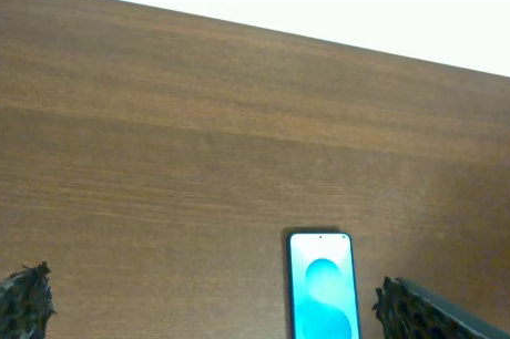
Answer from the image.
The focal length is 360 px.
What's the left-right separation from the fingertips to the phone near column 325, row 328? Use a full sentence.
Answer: Compared with the fingertips, the phone sits off to the side by 10.8 cm to the right.
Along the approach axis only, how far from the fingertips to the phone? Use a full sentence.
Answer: The approach-axis offset between the TCP and the phone is 18.9 cm.
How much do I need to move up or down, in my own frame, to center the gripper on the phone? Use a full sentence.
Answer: The tool-frame vertical offset from the gripper line to the phone comes out to 24.2 cm down.
